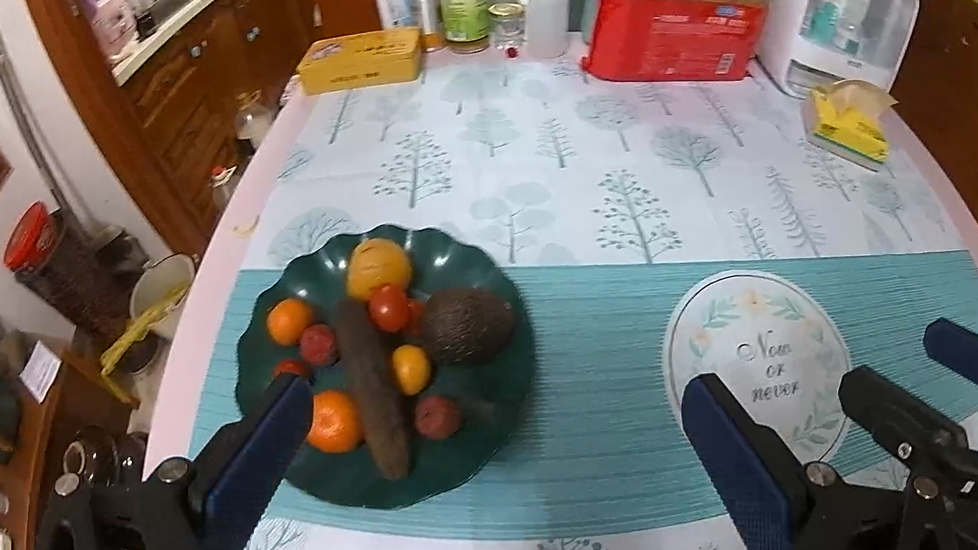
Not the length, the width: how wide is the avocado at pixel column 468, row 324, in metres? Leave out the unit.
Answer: 0.067
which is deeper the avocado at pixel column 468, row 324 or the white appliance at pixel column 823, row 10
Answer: white appliance
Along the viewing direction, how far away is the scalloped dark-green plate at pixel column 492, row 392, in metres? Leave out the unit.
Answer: 0.305
